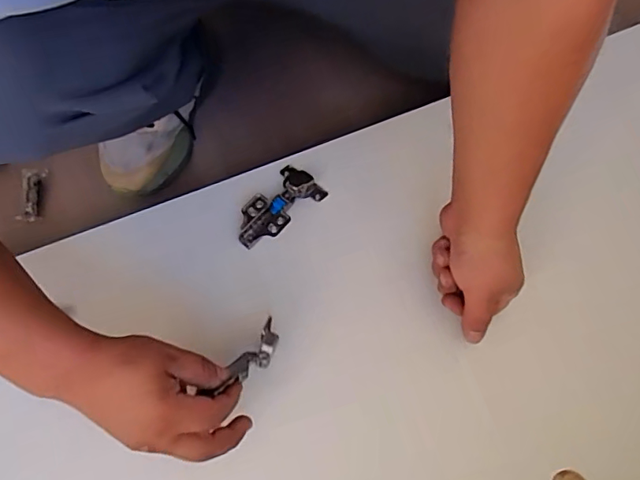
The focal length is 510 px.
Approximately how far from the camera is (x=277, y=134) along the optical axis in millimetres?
782

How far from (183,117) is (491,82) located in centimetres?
42.9

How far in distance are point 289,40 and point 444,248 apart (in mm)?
431

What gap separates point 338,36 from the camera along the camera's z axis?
0.752 m

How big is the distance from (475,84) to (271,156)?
44.0 cm

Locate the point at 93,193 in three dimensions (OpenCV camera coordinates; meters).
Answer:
(-0.321, -0.066, 0.700)

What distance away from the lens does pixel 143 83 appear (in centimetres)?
36.7

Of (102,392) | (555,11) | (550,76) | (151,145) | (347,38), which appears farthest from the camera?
(347,38)

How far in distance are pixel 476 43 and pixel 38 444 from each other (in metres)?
0.680

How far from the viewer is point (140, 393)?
1.316 ft

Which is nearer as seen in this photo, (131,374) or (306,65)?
(131,374)

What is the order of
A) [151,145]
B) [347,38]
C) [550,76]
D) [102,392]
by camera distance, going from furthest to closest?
1. [347,38]
2. [151,145]
3. [102,392]
4. [550,76]

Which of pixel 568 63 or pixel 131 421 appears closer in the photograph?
pixel 568 63

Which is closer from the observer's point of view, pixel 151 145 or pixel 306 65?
pixel 151 145

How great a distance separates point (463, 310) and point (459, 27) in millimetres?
263

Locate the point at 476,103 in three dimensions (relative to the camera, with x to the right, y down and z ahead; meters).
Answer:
(0.117, -0.104, 0.393)

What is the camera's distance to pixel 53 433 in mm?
661

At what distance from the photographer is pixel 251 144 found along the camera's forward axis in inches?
30.67

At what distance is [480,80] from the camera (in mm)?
376

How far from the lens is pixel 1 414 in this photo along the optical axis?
0.644m

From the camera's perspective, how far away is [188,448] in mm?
417

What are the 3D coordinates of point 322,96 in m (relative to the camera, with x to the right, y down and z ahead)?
(0.003, -0.218, 0.770)

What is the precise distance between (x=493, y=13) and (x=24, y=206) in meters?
0.596
